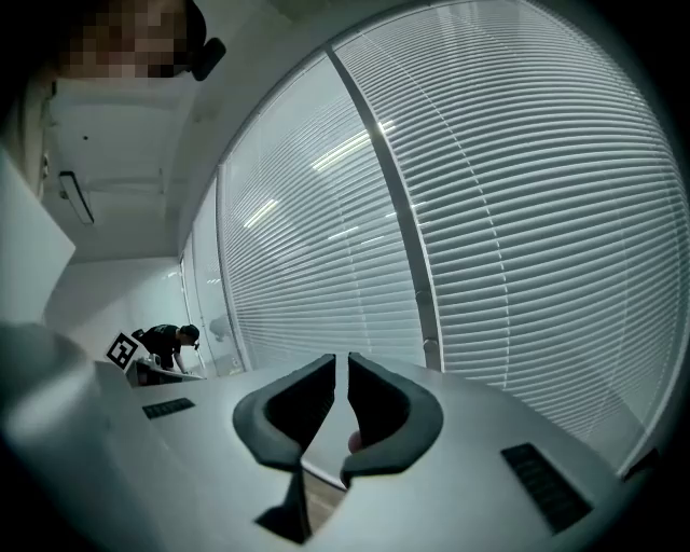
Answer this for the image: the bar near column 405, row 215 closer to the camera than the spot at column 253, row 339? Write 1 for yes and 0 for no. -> 1
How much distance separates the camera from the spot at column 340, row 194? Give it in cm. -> About 45.2cm
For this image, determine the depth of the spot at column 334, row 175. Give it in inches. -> About 18.0in
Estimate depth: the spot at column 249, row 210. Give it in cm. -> About 74.2cm
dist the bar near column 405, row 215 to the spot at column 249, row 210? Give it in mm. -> About 768mm
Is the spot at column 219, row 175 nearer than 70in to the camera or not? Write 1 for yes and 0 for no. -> 1
